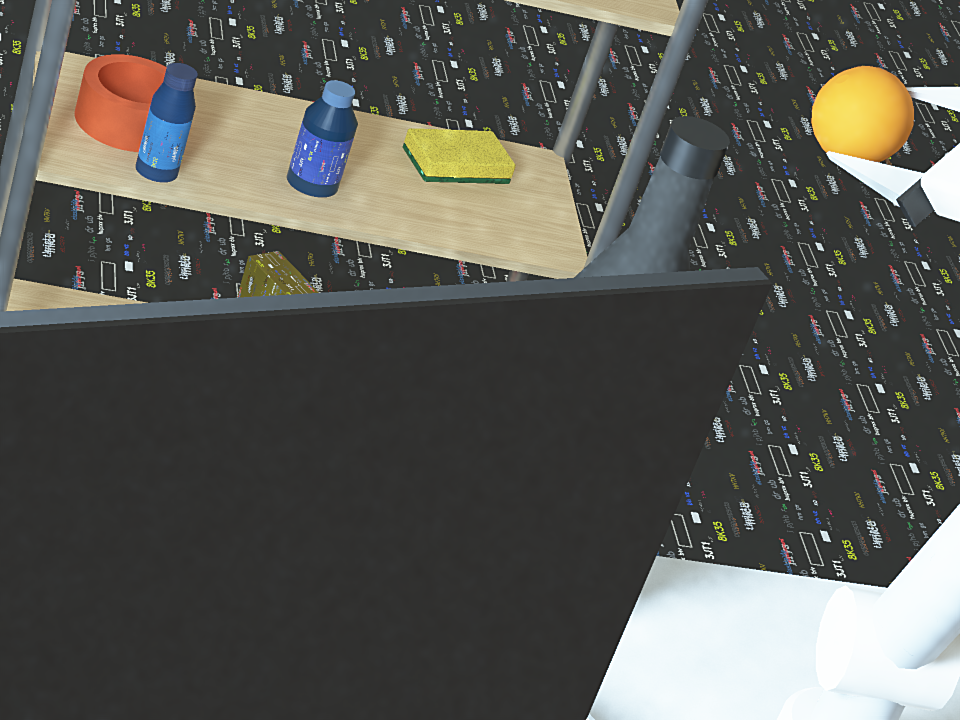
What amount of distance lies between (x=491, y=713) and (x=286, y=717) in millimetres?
77

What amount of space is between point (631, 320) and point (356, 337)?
0.288 ft

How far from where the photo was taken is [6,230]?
2.455 m

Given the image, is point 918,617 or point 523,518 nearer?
point 523,518

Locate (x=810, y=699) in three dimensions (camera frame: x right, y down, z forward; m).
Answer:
(0.174, 0.178, 1.341)

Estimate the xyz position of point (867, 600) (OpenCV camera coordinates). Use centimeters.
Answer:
(19.4, 12.1, 128.2)

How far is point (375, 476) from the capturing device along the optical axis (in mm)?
697

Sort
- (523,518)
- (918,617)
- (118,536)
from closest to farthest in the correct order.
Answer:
(118,536)
(523,518)
(918,617)

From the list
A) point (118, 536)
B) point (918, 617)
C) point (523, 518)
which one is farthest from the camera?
point (918, 617)

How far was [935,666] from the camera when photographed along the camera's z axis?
1276 mm

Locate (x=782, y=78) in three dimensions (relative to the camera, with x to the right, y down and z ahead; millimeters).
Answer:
(446, -415, 3767)

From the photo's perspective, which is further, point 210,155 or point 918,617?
point 210,155

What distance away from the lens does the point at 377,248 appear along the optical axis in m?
3.065

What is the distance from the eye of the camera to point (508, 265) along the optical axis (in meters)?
2.547

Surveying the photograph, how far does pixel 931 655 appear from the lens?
4.148ft

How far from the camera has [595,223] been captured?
10.707 feet

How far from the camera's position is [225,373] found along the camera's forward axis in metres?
0.645

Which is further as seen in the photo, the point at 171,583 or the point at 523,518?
the point at 523,518

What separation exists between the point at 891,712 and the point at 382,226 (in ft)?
4.271

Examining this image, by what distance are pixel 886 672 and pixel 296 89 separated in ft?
7.071

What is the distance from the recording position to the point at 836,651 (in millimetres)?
1289

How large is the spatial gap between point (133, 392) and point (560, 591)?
0.608ft

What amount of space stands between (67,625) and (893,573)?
7.319 ft
